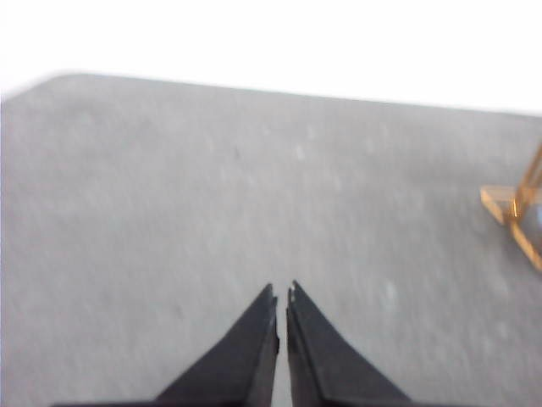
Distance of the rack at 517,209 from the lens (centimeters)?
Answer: 36.8 centimeters
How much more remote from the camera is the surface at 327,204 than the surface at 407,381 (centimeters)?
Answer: 15.6 centimeters
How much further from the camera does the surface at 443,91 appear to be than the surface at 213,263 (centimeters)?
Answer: 40.2 centimeters
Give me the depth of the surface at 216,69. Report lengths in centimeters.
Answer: 69.2 centimeters
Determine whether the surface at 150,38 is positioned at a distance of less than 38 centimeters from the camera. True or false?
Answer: false
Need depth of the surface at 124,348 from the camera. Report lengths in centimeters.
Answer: 23.1 centimeters
